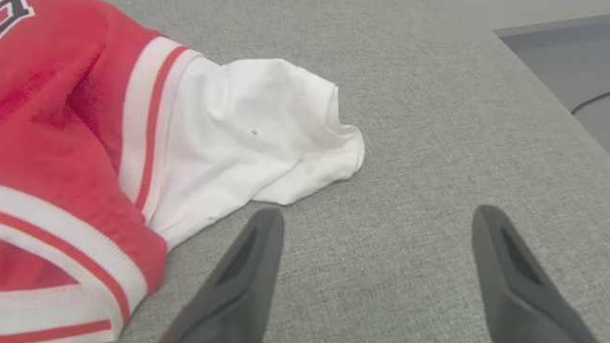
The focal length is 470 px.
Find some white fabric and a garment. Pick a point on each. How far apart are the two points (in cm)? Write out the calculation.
White fabric: pixel (260, 143), depth ~ 19.0 cm
Garment: pixel (12, 143), depth ~ 15.8 cm
Gap in the image plane ~ 7.9 cm
Depth gap = 19.0 - 15.8 = 3.2 cm
Straight-line distance = sqrt(gap in the image plane**2 + depth gap**2) = sqrt(7.9**2 + 3.2**2) = 8.5 cm
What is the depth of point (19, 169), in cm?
15.4
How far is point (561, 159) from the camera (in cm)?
23.4
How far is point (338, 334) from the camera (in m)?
0.161
